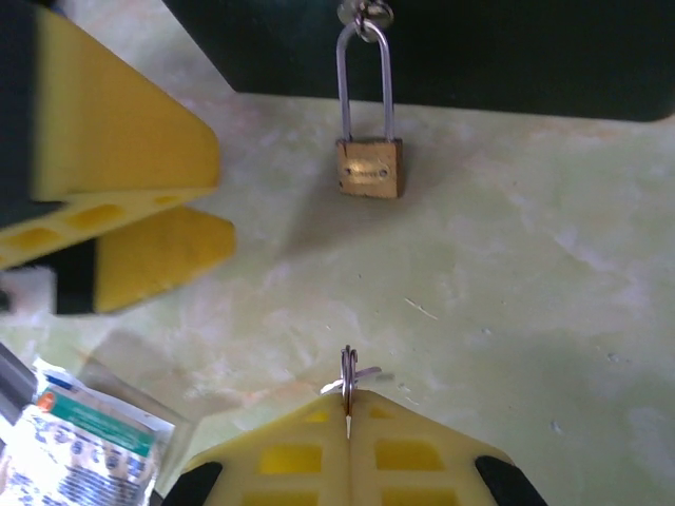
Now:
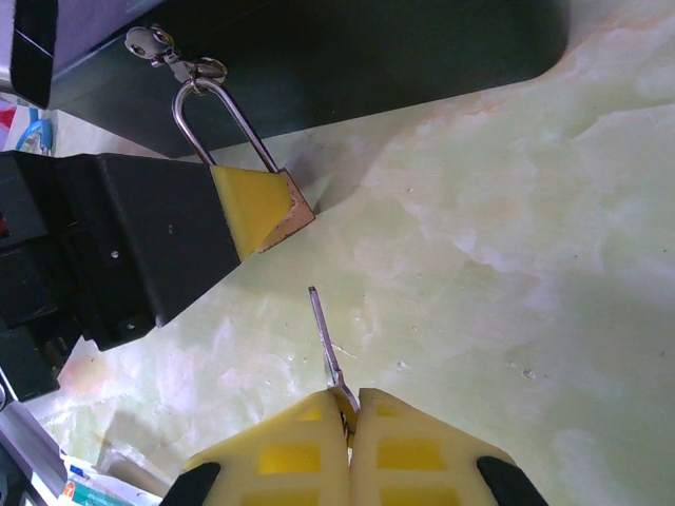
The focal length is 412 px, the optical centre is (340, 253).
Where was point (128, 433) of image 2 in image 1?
[127, 355]
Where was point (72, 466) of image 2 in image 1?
[49, 377]
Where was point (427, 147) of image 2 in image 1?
[538, 152]
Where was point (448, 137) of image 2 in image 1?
[561, 149]
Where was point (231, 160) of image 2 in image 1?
[314, 113]
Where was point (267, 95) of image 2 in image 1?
[406, 60]
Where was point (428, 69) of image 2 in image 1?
[573, 84]
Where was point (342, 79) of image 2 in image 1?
[490, 68]
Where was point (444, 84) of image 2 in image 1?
[573, 103]
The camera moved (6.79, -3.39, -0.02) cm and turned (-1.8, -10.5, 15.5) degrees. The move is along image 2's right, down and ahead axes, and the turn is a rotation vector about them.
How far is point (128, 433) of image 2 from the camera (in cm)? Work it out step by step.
Same point in image 1: (127, 355)
Lens distortion: small
Without the rotation = (127, 355) rotated by (1.8, 10.5, -15.5) degrees = (246, 375)
Shift in x = 246 − 128 = 118 px
Pixels from centre = 246 − 340 = -94 px
Depth = (focal length × move right − pixels from centre × move ahead) / shift = (412 × 6.79 − (-94) × (-0.02)) / 118 = (2797.48 − 1.88) / 118 = 2795.6 / 118 = 23.7 cm
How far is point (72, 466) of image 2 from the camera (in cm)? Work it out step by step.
Same point in image 1: (49, 377)
Lens distortion: small
Without the rotation = (49, 377) rotated by (1.8, 10.5, -15.5) degrees = (188, 408)
Shift in x = 188 − 72 = 116 px
Pixels from centre = 188 − 340 = -152 px
Depth = (focal length × move right − pixels from centre × move ahead) / shift = (412 × 6.79 − (-152) × (-0.02)) / 116 = (2797.48 − 3.04) / 116 = 2794.44 / 116 = 24.1 cm
